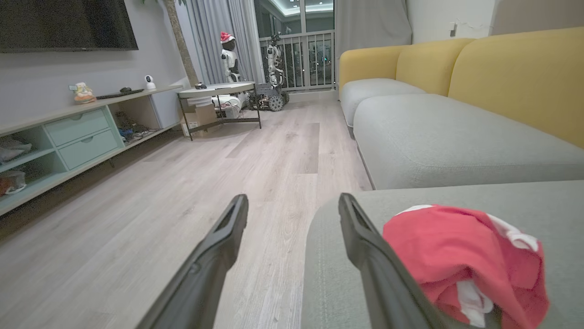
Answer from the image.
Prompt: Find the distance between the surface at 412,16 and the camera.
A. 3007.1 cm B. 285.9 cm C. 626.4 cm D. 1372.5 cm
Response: B

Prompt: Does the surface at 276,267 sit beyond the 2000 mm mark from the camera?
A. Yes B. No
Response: B

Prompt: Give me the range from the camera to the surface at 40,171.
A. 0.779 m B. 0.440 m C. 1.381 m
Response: C

